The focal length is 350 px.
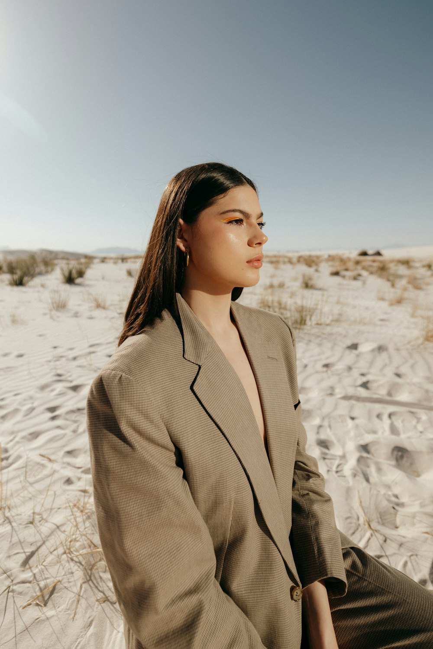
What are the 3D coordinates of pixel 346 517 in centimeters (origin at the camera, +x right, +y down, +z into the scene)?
(81, 121, 217)

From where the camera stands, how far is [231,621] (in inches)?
35.4

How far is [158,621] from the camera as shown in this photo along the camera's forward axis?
83 cm

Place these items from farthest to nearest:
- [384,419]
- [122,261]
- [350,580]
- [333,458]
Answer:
1. [122,261]
2. [384,419]
3. [333,458]
4. [350,580]

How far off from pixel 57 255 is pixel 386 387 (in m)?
34.0

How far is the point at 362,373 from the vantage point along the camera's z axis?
167 inches

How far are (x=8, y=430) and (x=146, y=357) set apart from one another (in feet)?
8.73

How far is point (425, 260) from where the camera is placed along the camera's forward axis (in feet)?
83.7

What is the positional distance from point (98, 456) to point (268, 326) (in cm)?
89

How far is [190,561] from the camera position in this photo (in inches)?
34.6

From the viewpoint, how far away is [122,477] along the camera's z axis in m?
0.85

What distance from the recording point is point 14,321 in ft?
21.0

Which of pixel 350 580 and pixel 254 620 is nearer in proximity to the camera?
pixel 254 620

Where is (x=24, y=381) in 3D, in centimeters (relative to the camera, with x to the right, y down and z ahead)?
(-220, 65, 397)

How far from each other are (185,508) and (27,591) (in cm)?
138

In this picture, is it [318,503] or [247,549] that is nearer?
[247,549]

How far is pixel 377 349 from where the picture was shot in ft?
16.3

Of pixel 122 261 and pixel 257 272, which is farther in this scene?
pixel 122 261

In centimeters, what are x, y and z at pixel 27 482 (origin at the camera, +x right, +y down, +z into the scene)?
(-130, 109, 238)

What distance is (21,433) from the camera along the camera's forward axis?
2928 millimetres

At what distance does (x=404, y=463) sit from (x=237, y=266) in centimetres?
230

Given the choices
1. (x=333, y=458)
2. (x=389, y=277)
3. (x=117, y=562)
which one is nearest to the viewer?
(x=117, y=562)

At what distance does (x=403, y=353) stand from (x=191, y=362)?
4.62 meters
